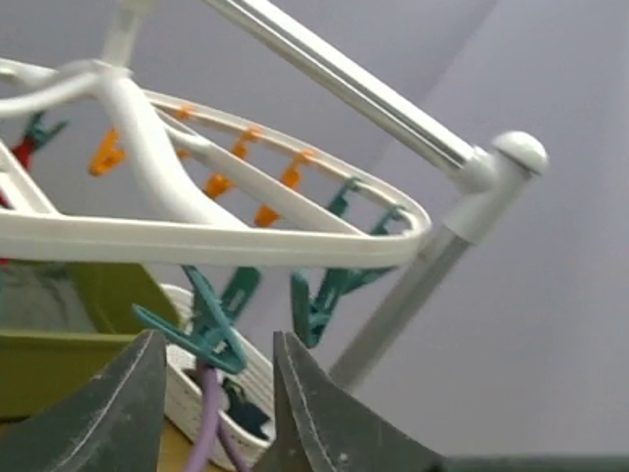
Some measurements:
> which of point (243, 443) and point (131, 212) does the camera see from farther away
Point (131, 212) is the farther one.
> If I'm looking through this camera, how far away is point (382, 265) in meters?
I'd estimate 0.341 m.
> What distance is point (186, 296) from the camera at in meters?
I'd say 1.131 m.
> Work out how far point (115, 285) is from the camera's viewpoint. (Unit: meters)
About 0.927 m from the camera.
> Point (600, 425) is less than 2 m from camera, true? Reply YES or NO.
YES.
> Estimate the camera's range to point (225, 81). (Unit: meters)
I'd say 0.969 m.
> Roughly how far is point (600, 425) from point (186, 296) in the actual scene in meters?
Roughly 0.686 m.
